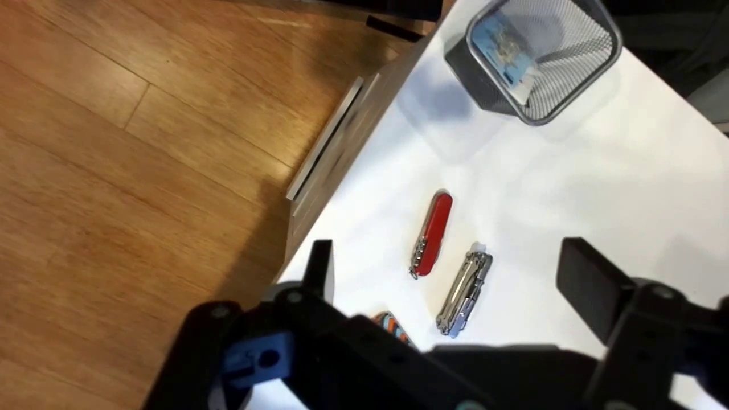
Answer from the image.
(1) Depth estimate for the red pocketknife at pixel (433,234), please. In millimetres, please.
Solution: 423
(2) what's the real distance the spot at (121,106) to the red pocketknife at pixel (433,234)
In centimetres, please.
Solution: 106.7
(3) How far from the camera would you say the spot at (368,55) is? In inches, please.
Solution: 47.7
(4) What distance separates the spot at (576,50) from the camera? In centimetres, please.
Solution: 36.9
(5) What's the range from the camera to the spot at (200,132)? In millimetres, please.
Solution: 1182
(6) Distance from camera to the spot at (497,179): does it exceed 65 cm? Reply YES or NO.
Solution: NO
